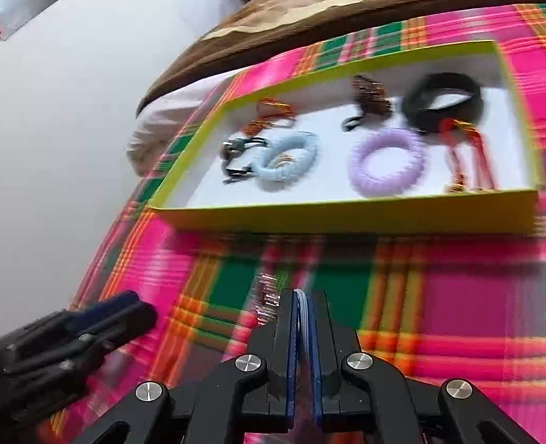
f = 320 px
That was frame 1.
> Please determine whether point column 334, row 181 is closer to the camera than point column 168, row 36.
yep
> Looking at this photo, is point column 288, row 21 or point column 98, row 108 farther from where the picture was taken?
point column 98, row 108
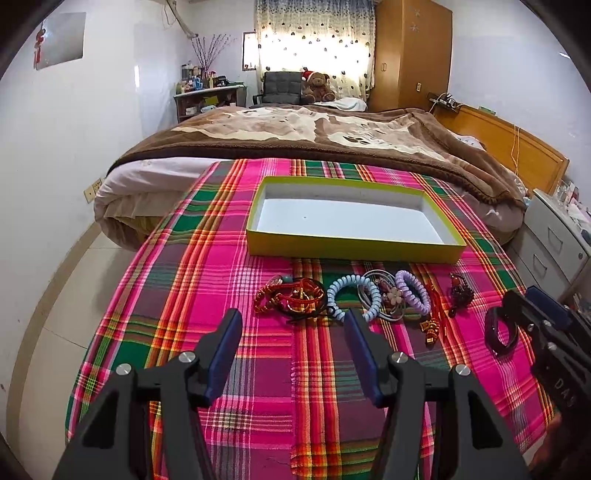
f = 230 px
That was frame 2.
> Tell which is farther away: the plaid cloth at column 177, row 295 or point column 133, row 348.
the plaid cloth at column 177, row 295
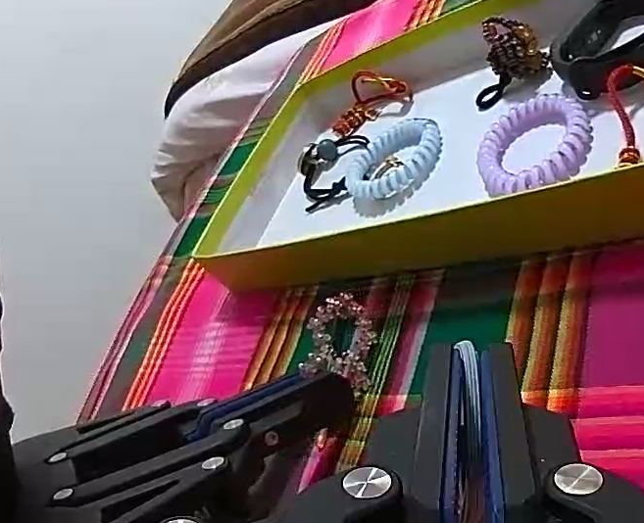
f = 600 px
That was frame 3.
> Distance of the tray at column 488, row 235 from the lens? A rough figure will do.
20 cm
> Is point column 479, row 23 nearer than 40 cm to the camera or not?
yep
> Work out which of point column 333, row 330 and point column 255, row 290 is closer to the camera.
point column 333, row 330
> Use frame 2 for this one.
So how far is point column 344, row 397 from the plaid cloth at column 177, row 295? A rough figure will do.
18 cm
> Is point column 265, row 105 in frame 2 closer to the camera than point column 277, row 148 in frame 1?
nope
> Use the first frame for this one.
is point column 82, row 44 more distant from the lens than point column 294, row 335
yep
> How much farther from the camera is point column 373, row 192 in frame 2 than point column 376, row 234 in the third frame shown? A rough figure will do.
12 cm
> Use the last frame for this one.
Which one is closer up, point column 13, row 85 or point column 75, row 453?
point column 75, row 453
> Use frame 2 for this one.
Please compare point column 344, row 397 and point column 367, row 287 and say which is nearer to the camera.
point column 344, row 397
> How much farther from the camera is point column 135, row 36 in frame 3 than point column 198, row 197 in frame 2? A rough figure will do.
129 cm
